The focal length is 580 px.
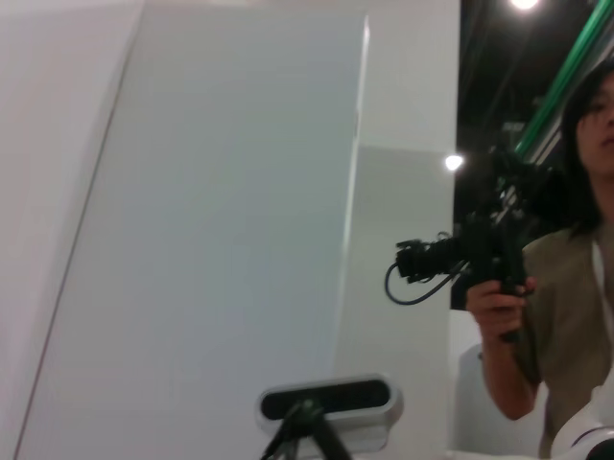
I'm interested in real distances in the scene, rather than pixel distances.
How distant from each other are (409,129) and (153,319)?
1484mm

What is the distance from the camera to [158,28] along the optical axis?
100.3 cm

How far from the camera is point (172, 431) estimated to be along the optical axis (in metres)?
0.743

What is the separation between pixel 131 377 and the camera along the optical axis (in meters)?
0.773

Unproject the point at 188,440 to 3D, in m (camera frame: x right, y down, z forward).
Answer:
(-0.140, 0.261, 0.737)

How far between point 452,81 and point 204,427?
175.8 cm

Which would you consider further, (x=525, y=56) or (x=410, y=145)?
(x=525, y=56)

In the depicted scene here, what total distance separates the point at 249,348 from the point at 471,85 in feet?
12.937

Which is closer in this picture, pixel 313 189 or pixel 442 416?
pixel 313 189

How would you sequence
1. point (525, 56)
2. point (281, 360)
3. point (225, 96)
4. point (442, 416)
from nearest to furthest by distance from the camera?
point (281, 360) < point (225, 96) < point (442, 416) < point (525, 56)

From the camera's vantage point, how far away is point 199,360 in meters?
0.776

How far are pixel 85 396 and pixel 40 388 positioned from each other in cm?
6.2

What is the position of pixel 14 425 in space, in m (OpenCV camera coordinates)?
(-0.360, 0.243, 0.744)

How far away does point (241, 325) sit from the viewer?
791mm

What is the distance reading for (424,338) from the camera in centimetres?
178.4

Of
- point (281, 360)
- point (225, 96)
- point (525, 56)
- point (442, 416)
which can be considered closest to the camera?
point (281, 360)

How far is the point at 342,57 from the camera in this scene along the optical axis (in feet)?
3.151

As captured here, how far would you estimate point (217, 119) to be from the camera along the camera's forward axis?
3.035 ft

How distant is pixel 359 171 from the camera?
2018mm

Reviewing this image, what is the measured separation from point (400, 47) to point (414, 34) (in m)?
0.082

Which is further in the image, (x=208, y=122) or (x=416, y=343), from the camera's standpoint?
(x=416, y=343)

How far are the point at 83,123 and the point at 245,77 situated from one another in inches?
10.32

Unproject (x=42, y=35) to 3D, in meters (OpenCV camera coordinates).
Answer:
(-0.324, -0.248, 0.742)
